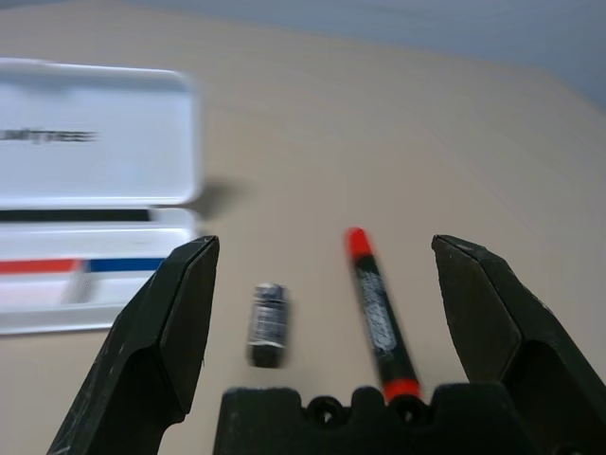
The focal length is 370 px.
Hey, which is nearer the camera, the point at (491, 133) or the small dark cylinder @ (266, 323)?
[A] the point at (491, 133)
[B] the small dark cylinder @ (266, 323)
Answer: B
Hey, which is nearer the camera, the point at (200, 409) or the red marker @ (376, 314)?
[A] the red marker @ (376, 314)
[B] the point at (200, 409)
Answer: B
Hey, which is nearer the camera, the point at (128, 241) or the point at (85, 425)?
[A] the point at (85, 425)
[B] the point at (128, 241)
Answer: A
